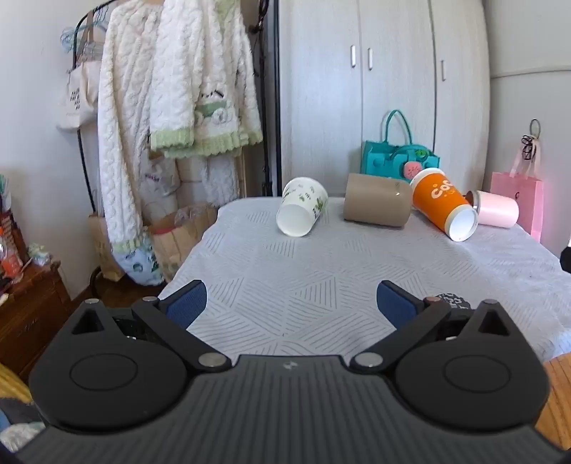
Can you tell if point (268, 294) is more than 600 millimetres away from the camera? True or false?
false
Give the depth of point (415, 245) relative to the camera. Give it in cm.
Depth: 35.6 centimetres.
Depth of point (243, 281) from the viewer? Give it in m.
I'd say 0.287 metres.
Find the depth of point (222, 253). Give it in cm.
Its depth is about 33.8 centimetres.
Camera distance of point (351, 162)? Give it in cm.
Approximately 110.6 centimetres.
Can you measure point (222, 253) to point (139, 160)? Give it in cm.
About 70.4 centimetres apart.
